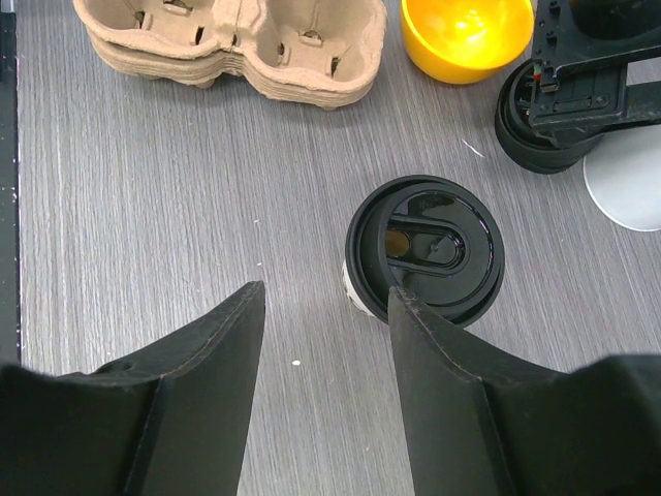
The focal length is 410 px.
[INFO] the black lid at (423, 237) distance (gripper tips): 8.3 cm
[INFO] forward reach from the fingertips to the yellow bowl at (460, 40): 29.3 cm
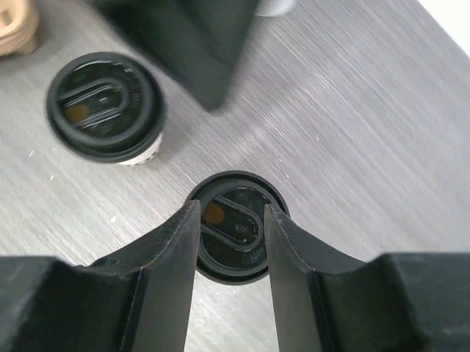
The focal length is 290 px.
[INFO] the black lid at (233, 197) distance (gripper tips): 6.8 cm
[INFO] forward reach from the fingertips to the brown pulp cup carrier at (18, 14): 20.6 cm
